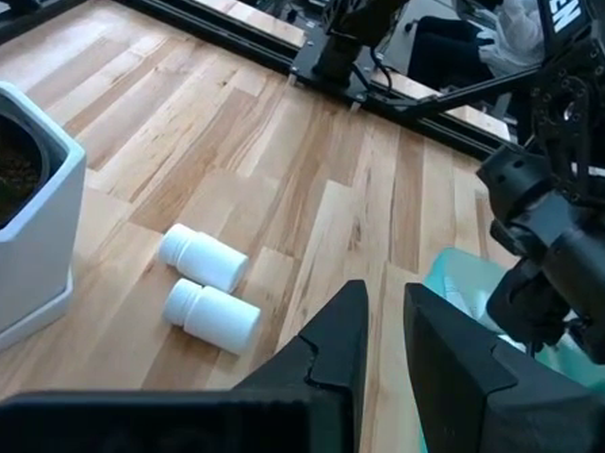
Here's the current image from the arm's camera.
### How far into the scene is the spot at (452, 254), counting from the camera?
0.436 m

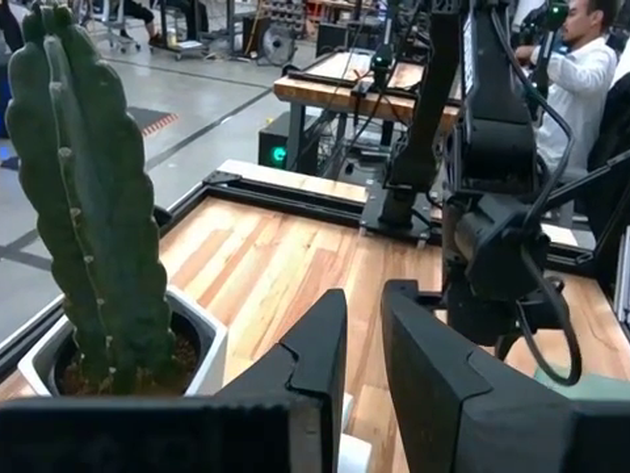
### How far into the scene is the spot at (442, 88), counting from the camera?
0.594 m

